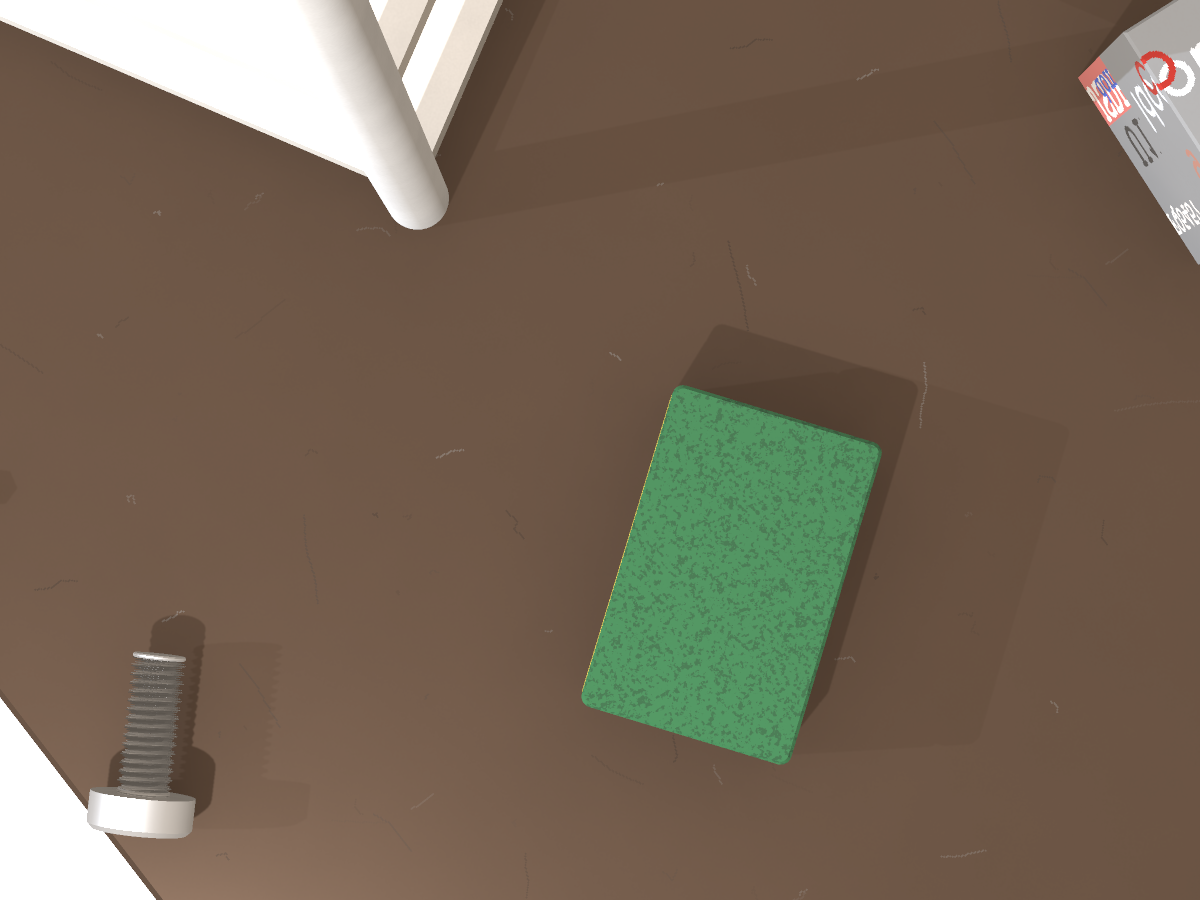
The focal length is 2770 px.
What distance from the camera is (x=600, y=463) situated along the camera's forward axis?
82.0 centimetres

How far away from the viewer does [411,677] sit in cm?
81.7

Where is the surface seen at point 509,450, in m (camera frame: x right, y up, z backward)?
(-0.027, 0.000, -0.820)

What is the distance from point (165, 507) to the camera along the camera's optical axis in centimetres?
81.9

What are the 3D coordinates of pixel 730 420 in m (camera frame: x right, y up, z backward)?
(0.037, 0.008, -0.783)

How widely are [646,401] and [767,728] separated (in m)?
0.107

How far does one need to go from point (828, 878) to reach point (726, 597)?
9.6 cm

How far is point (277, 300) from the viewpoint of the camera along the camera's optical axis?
822mm

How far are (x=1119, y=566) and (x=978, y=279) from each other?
9.5 centimetres

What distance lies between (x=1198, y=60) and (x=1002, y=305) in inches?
4.08

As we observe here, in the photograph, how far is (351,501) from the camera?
2.688ft

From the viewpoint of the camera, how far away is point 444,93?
0.811 metres

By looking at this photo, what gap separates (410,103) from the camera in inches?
25.98

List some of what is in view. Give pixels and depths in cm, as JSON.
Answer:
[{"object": "bolt", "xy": [147, 760], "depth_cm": 79.6}]

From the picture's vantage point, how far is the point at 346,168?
823 mm
